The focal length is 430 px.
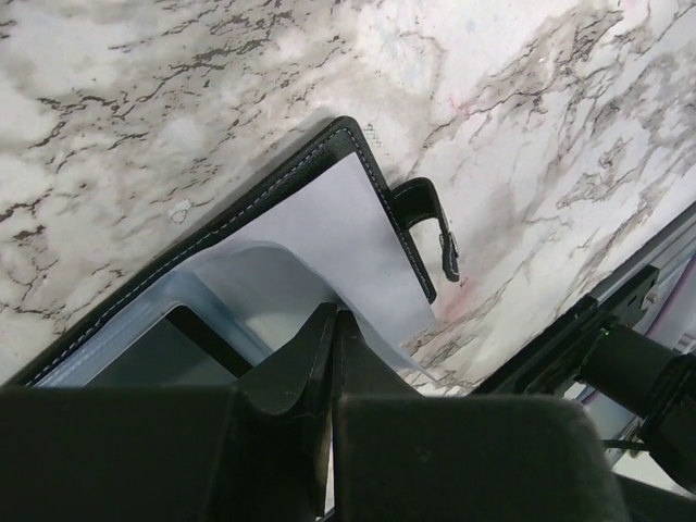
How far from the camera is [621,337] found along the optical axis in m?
0.362

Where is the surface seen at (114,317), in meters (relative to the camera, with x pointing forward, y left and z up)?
(0.124, 0.070, -0.015)

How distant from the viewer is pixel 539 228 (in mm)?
256

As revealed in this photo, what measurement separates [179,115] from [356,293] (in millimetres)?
82

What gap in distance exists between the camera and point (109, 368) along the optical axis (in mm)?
122

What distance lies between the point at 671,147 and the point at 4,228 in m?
0.397

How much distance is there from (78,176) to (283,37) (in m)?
0.068

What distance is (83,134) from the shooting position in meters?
0.105

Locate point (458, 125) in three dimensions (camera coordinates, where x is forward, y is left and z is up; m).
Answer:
(0.179, -0.045, 0.059)

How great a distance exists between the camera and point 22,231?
0.107 metres

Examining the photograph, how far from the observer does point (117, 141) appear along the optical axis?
0.362ft

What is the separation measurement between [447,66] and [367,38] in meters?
0.040

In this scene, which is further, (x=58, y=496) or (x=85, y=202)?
(x=85, y=202)

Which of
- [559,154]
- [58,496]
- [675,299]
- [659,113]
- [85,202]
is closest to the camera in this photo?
[58,496]

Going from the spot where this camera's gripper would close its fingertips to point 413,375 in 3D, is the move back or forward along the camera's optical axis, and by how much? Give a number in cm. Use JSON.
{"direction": "forward", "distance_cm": 9.7}

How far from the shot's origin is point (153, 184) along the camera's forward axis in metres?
0.120

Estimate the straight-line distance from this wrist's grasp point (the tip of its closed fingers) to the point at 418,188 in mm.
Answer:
61

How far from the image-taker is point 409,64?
0.152 m

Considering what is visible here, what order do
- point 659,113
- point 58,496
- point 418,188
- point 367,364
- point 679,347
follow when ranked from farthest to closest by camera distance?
point 679,347
point 659,113
point 418,188
point 367,364
point 58,496

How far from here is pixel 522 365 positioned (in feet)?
1.073

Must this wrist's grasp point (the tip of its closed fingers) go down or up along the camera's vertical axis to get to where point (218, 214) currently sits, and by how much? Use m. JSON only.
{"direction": "up", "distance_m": 0.035}

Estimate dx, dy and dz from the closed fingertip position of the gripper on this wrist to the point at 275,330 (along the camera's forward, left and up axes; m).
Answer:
(0.004, 0.021, -0.004)

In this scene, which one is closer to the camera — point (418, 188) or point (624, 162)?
point (418, 188)

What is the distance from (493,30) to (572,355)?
0.945ft

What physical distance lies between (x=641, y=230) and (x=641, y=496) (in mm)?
312

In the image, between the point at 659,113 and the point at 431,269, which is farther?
the point at 659,113

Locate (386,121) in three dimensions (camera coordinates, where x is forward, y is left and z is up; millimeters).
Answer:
(157, -13, 53)
